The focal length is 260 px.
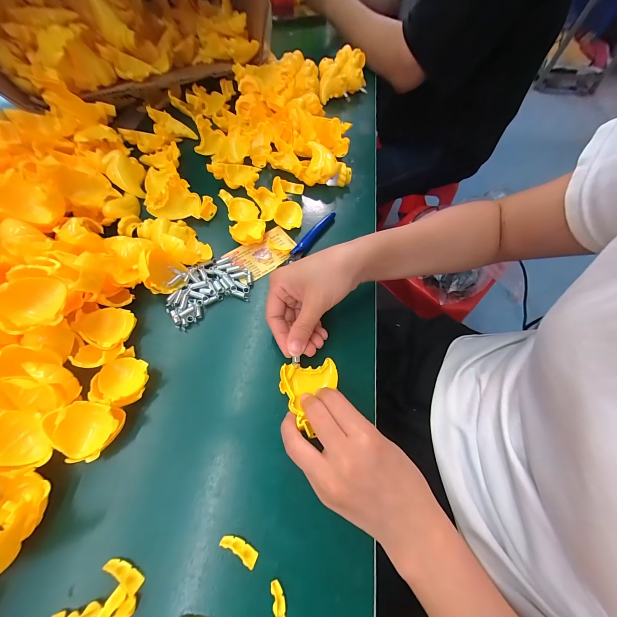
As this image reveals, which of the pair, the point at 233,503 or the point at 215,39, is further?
the point at 215,39

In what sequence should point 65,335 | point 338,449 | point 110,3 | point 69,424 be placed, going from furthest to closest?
point 110,3 > point 65,335 > point 69,424 > point 338,449

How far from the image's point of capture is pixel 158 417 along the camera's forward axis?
242 millimetres

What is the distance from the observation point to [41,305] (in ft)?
0.720

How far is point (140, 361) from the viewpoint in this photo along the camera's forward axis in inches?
9.51

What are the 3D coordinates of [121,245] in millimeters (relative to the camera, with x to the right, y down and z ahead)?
(-201, -68, 281)

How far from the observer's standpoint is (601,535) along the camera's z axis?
14.6 centimetres

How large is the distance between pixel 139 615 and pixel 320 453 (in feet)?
0.537

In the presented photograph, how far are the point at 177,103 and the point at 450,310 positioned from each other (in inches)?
26.36

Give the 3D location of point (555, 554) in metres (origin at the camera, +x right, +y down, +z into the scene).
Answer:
(0.183, 0.182, 0.193)

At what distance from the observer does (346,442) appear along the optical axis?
0.183m

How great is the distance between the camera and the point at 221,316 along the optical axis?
0.954 feet

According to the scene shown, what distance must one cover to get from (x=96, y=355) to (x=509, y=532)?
40.5 centimetres

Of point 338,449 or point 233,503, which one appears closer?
point 338,449

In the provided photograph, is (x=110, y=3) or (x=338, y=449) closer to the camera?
(x=338, y=449)

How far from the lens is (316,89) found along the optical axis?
0.483 meters

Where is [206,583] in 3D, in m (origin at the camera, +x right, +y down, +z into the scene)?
(-0.073, 0.197, 0.187)

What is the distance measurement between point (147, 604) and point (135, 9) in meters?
0.785

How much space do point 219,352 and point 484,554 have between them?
12.22 inches

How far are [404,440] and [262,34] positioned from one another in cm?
70.7

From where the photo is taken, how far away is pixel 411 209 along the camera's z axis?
134.2 cm

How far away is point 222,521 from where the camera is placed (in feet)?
0.671

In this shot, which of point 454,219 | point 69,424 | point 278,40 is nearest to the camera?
point 69,424
